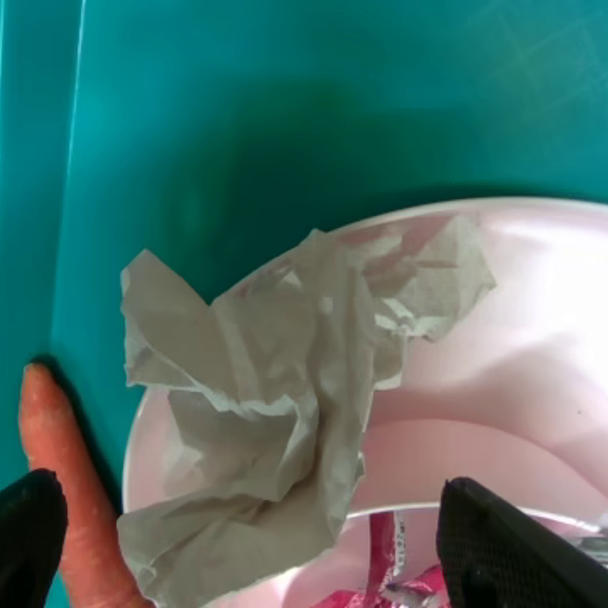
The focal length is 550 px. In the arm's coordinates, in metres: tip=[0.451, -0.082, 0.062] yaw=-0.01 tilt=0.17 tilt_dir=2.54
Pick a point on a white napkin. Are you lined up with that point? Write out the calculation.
White napkin: at (272, 360)
Where the gripper would land: (249, 491)
Error right in the picture ≈ 0.003 m
Error up in the picture ≈ 0.022 m
Picture right, in the arm's axes = (cos(yaw), sin(yaw)) = (cos(-0.01), sin(-0.01)) = (1.000, -0.010)
Picture up, in the arm's axes = (-sin(yaw), cos(yaw)) = (0.010, 1.000)
Move = error right × picture right + error up × picture up = 0.003 × (1.000, -0.010) + 0.022 × (0.010, 1.000) = (0.003, 0.022) m
New position = tip + move = (0.451, -0.082) + (0.003, 0.022) = (0.454, -0.060) m
Length of the move = √(0.003² + 0.022²) = 0.022 m
Lined up (within 0.02 m)? 0.022 ≥ 0.02, so no
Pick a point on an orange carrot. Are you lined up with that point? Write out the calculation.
Orange carrot: at (100, 583)
Where the gripper would land: (249, 491)
Error right in the picture ≈ -0.053 m
Error up in the picture ≈ -0.077 m
Picture right, in the arm's axes = (cos(yaw), sin(yaw)) = (cos(-0.01), sin(-0.01)) = (1.000, -0.010)
Picture up, in the arm's axes = (-sin(yaw), cos(yaw)) = (0.010, 1.000)
Move = error right × picture right + error up × picture up = -0.053 × (1.000, -0.010) + (-0.077) × (0.010, 1.000) = (-0.054, -0.076) m
New position = tip + move = (0.451, -0.082) + (-0.054, -0.076) = (0.397, -0.158) m
Length of the move = √((-0.054)² + (-0.076)²) = 0.093 m
Lined up (within 0.02 m)? 0.093 ≥ 0.02, so no
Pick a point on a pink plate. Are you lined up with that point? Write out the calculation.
Pink plate: at (598, 397)
Where the gripper would land: (249, 491)
Error right in the picture ≈ 0.079 m
Error up in the picture ≈ -0.001 m
Picture right, in the arm's axes = (cos(yaw), sin(yaw)) = (cos(-0.01), sin(-0.01)) = (1.000, -0.010)
Picture up, in the arm's axes = (-sin(yaw), cos(yaw)) = (0.010, 1.000)
Move = error right × picture right + error up × picture up = 0.079 × (1.000, -0.010) + (-0.001) × (0.010, 1.000) = (0.079, -0.002) m
New position = tip + move = (0.451, -0.082) + (0.079, -0.002) = (0.530, -0.084) m
Length of the move = √(0.079² + (-0.002)²) = 0.079 m
Lined up (within 0.02 m)? 0.079 ≥ 0.02, so no
